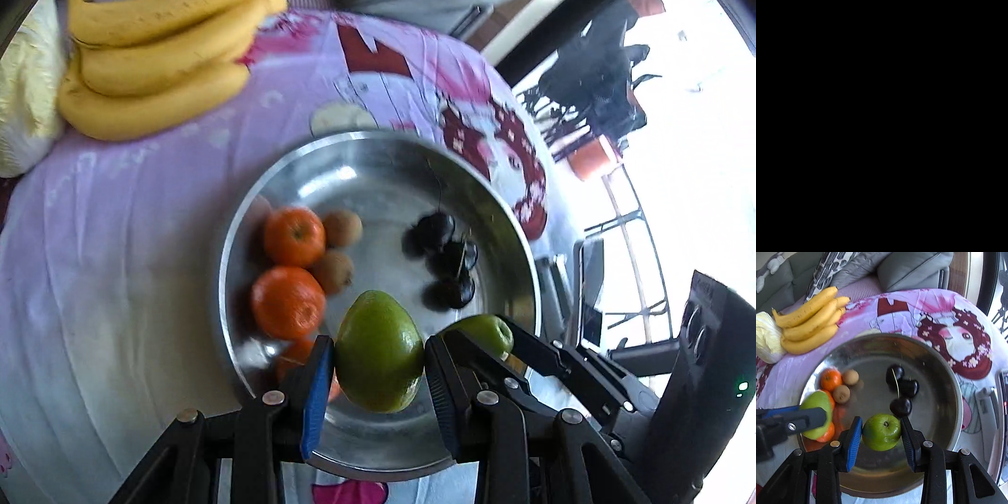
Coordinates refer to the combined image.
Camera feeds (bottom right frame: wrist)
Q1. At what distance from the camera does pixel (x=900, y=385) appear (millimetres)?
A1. 169 mm

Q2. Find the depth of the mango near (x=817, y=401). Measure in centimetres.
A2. 11.7 cm

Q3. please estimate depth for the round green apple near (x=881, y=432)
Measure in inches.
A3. 3.9 in

